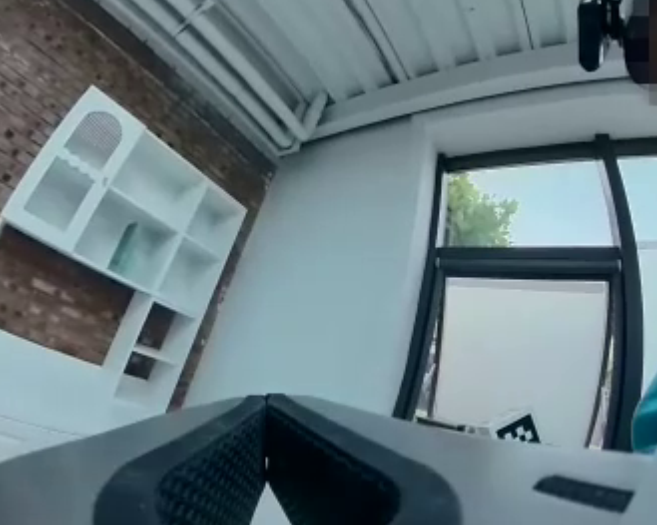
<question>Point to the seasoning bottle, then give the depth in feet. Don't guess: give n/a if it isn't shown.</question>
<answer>n/a</answer>
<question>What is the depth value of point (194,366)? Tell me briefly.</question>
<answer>5.5ft.</answer>
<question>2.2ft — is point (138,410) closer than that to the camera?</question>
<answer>No</answer>
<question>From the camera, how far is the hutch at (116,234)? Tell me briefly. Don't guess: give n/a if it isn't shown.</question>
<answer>About 3.9ft.</answer>
